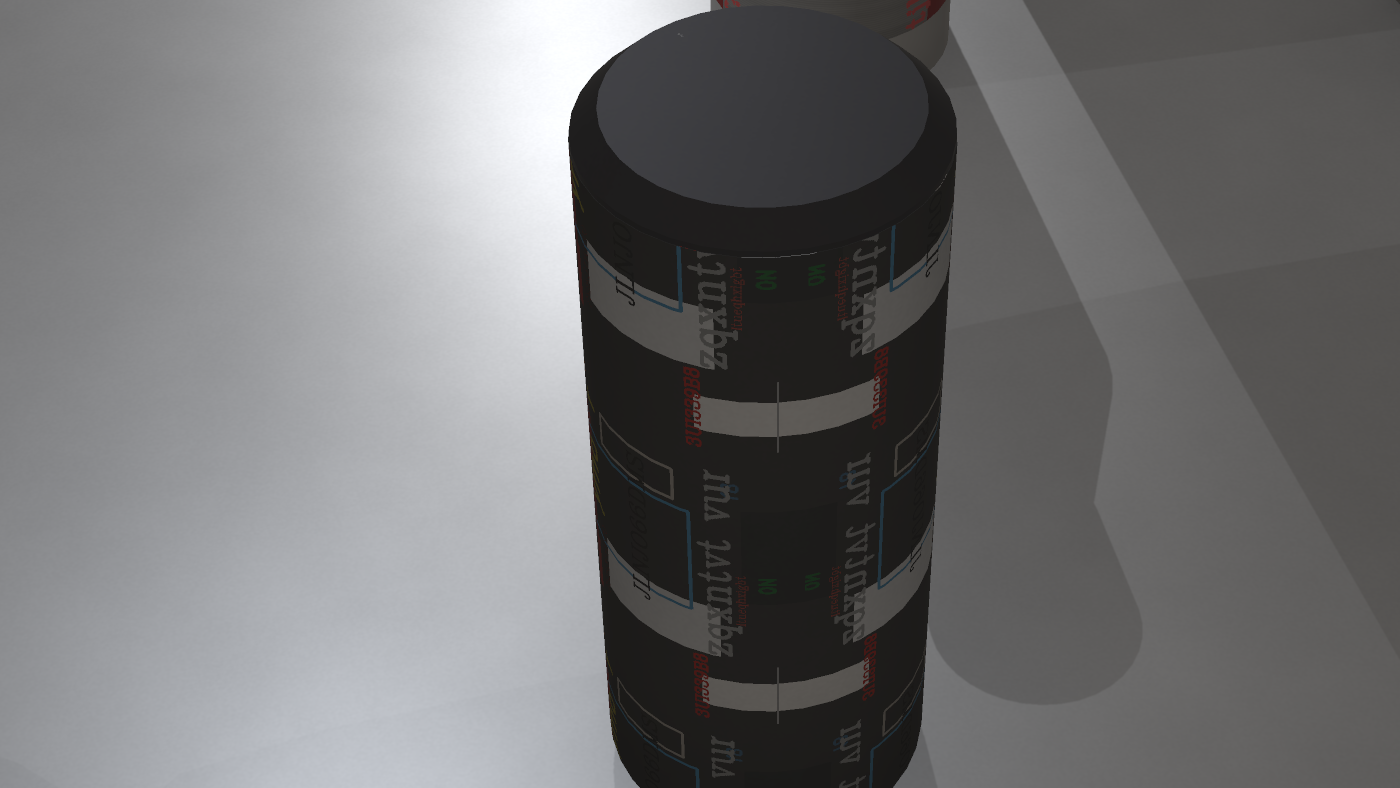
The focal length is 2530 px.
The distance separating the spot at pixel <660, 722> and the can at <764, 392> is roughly 8 centimetres.
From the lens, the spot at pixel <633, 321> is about 34 centimetres away.
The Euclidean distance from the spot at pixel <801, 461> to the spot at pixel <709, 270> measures 4 centimetres.
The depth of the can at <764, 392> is 34 centimetres.
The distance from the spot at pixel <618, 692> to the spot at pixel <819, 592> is 5 centimetres.
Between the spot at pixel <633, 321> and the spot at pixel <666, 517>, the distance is 4 centimetres.
